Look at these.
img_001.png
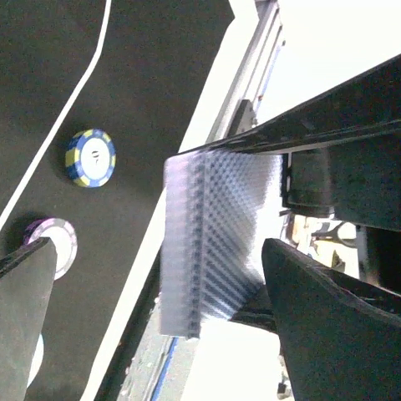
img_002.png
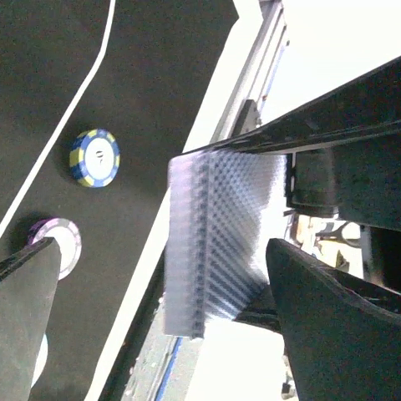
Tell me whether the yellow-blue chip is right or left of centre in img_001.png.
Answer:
left
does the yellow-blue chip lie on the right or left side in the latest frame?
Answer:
left
